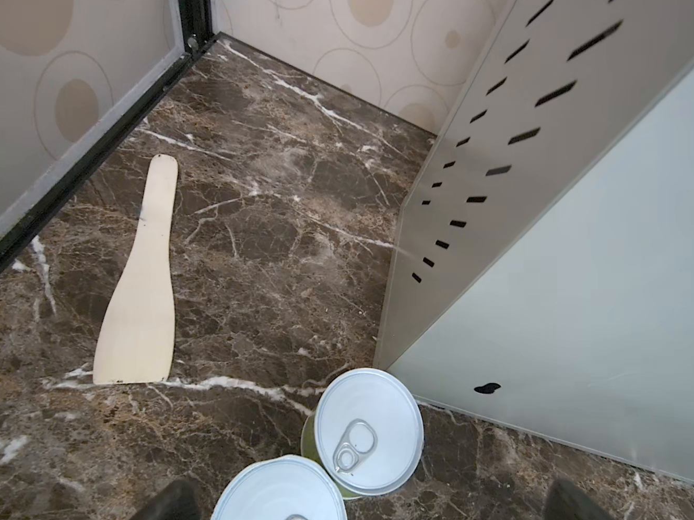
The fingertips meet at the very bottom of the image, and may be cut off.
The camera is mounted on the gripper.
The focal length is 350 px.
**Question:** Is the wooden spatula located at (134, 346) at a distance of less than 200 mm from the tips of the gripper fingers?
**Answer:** nope

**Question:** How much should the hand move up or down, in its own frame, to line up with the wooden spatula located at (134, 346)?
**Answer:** 58 mm down

